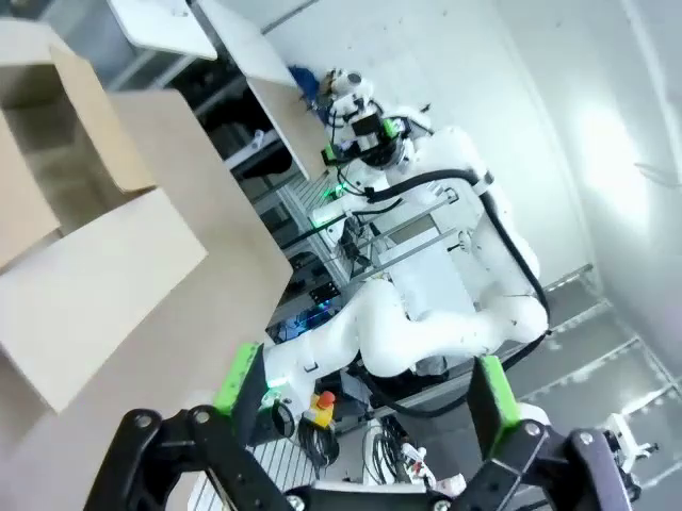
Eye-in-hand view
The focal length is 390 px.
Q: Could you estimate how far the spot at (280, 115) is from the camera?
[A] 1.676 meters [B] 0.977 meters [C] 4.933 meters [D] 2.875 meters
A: [A]
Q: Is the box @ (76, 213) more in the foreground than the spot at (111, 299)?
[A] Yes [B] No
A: [B]
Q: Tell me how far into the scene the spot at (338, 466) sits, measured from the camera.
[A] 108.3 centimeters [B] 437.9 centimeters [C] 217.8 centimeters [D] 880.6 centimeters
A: [A]
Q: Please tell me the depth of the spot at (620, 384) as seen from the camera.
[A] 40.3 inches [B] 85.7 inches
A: [B]
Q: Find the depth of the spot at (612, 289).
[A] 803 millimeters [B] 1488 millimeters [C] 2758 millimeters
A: [C]
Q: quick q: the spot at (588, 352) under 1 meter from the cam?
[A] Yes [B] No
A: [B]
